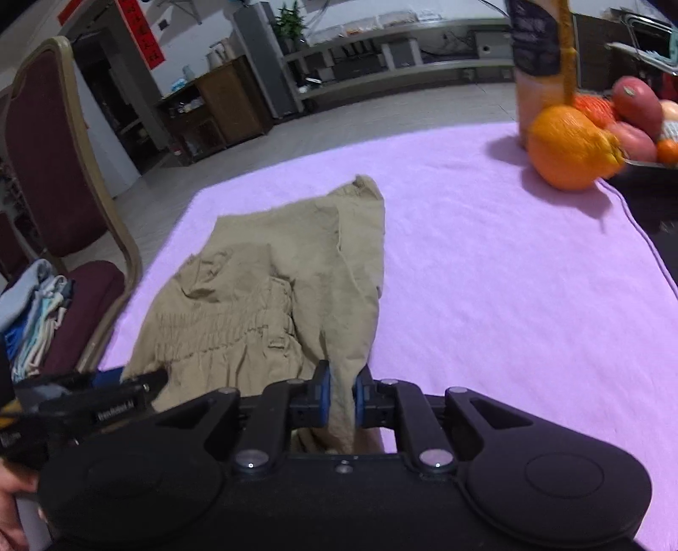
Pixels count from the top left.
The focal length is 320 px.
Operator: Give the depth of the spot at (214, 296) relative to the camera. Give it in inches.
Robot: 10.7 inches
Operator: Is the spot at (315, 66) or is the trousers at (276, 276) the farther one from the camera?
Robot: the spot at (315, 66)
Operator: the towel at (487, 276) further than 5 inches from cam
(yes/no)
Robot: yes
